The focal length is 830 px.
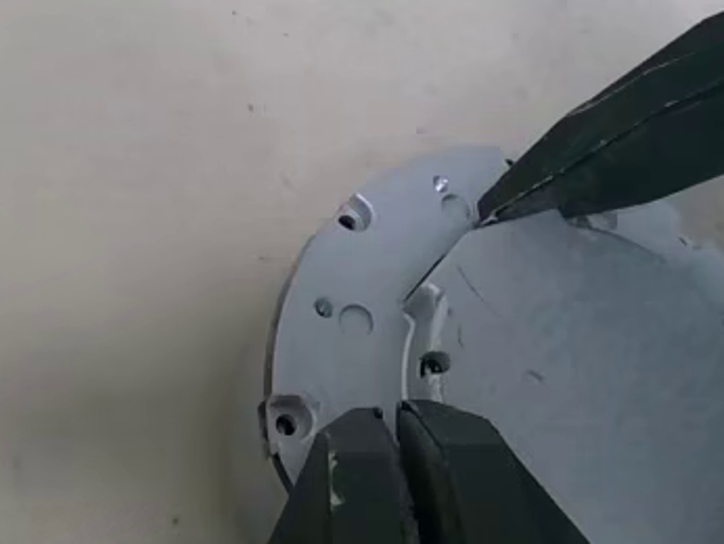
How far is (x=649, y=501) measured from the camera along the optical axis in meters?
0.122

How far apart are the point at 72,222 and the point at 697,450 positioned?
0.357 ft

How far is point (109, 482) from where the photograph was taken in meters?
0.126

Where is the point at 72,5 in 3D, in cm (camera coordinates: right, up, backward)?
(-5.5, 5.1, -15.8)

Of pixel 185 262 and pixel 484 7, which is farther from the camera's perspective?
pixel 484 7

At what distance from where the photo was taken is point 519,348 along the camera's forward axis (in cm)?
12.5

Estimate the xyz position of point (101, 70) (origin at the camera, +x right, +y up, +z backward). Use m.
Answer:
(-0.049, 0.038, -0.155)

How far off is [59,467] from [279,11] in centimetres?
10.5

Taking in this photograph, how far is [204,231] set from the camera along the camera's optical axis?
5.90 inches

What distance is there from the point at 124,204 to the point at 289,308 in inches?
1.80

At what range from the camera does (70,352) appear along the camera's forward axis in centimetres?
13.1

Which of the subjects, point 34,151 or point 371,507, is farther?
point 34,151

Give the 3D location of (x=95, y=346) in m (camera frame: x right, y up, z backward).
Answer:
(-0.044, -0.012, -0.134)

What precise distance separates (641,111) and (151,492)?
3.75 inches

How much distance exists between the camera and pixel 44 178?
142 millimetres

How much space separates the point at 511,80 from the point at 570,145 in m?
0.070

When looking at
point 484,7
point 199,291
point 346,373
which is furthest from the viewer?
point 484,7

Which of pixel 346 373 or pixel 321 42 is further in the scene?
pixel 321 42

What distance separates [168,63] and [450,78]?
0.210 ft

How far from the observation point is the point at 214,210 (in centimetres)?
15.3

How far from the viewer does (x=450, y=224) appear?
13.3 centimetres

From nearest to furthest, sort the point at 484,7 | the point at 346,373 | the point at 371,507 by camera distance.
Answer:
the point at 371,507 → the point at 346,373 → the point at 484,7

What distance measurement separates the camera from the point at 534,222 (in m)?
0.138
